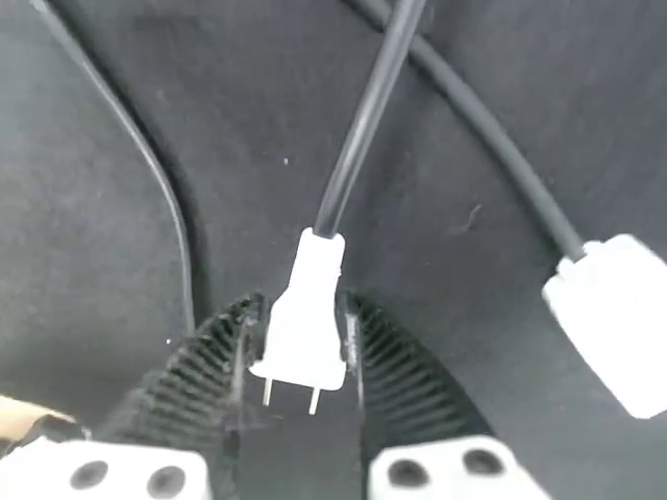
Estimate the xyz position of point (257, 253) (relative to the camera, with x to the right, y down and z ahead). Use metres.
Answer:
(-0.021, 0.003, 0.144)

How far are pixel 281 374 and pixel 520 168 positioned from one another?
0.08 m

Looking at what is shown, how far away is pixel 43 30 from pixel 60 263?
2.68 inches

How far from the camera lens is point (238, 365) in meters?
0.10

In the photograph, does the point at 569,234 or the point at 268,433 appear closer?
the point at 569,234

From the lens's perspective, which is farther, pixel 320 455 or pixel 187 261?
pixel 320 455

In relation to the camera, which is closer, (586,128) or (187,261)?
(586,128)

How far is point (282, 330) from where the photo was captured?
4.63 inches

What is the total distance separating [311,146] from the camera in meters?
0.13

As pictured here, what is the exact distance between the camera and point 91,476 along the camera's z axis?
0.07m

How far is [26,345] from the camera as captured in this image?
0.17 m

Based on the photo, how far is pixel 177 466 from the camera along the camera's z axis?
0.07 metres

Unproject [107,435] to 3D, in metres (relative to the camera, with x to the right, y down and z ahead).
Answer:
(-0.038, 0.033, 0.081)

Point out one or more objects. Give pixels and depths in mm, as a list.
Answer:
- small white two-prong plug [303, 333]: 117 mm

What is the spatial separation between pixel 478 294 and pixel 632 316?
41 millimetres

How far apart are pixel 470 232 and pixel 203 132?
0.08m

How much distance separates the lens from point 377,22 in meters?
0.11

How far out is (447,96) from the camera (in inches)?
4.73
